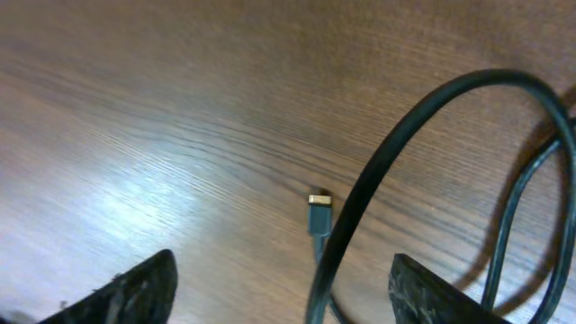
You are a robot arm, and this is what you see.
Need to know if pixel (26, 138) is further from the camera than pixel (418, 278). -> Yes
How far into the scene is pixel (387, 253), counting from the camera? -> 183 mm
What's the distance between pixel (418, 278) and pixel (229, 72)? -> 169 mm
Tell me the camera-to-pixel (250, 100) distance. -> 196 mm
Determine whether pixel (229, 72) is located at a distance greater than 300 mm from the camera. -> No
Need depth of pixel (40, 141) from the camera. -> 282 mm
